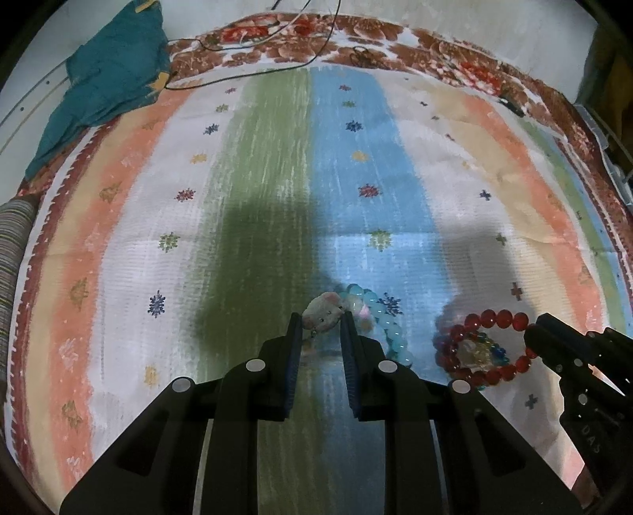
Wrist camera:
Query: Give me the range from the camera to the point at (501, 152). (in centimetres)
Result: I'd say 29.3 centimetres.
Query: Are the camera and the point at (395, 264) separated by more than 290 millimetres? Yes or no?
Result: No.
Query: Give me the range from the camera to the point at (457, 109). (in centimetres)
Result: Approximately 34.1 centimetres.
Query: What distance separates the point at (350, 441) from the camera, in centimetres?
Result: Looks like 13.6 centimetres.
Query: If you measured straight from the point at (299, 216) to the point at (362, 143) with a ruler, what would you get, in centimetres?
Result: About 13.3 centimetres apart.
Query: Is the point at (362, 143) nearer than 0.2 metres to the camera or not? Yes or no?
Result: No.
